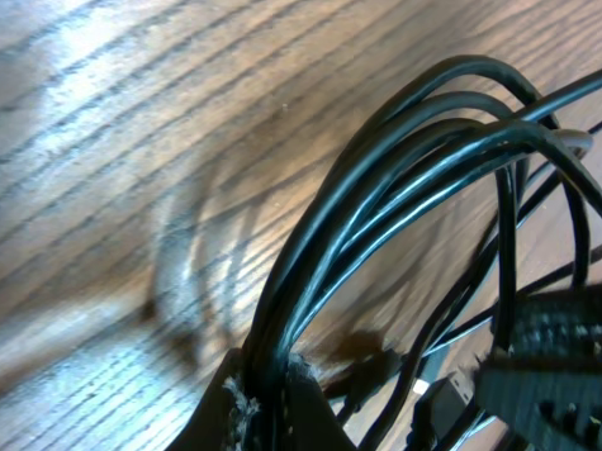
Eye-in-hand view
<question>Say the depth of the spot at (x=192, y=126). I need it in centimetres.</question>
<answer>Its depth is about 10.1 cm.</answer>
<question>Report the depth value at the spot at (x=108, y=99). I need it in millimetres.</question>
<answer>I'd say 86 mm.</answer>
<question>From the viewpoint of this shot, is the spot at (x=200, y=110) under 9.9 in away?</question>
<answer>Yep</answer>
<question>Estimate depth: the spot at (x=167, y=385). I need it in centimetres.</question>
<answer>Estimated at 11.8 cm.</answer>
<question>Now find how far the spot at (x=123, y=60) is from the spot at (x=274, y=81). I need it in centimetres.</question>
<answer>About 4.1 cm apart.</answer>
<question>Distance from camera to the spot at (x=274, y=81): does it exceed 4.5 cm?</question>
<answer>Yep</answer>
